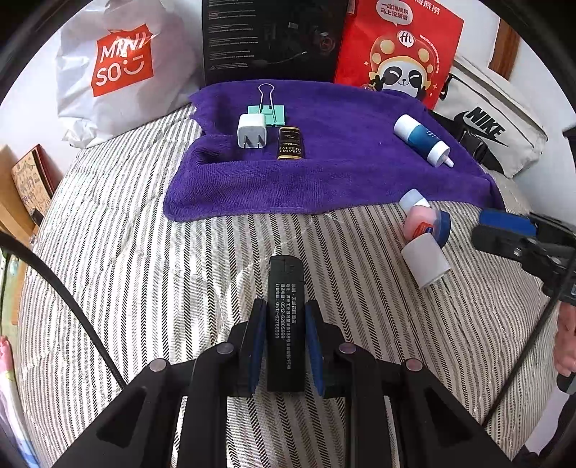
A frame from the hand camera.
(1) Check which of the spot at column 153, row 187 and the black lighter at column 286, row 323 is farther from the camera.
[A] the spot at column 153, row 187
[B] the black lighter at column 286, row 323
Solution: [A] the spot at column 153, row 187
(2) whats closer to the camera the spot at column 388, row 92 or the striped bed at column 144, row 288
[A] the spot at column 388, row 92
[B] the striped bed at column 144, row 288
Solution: [B] the striped bed at column 144, row 288
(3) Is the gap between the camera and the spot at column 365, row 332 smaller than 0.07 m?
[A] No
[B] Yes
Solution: [A] No
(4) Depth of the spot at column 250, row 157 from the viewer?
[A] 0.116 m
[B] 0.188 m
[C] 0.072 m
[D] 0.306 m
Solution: [B] 0.188 m
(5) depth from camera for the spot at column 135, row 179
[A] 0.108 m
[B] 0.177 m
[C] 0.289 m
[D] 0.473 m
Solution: [B] 0.177 m
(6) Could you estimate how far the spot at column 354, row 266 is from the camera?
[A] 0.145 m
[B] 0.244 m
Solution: [A] 0.145 m
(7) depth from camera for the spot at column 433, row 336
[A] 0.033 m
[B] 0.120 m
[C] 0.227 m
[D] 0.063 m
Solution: [B] 0.120 m
